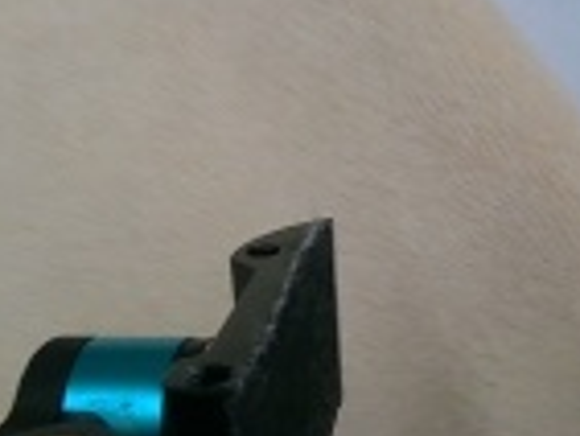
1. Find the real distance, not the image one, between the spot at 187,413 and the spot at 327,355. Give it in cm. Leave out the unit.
3.1
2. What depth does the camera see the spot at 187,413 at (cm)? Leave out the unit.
7.3
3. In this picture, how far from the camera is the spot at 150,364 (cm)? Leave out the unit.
8.3
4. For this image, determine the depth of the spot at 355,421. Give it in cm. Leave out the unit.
13.1
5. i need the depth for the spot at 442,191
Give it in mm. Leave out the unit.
161
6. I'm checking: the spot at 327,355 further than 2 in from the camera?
yes
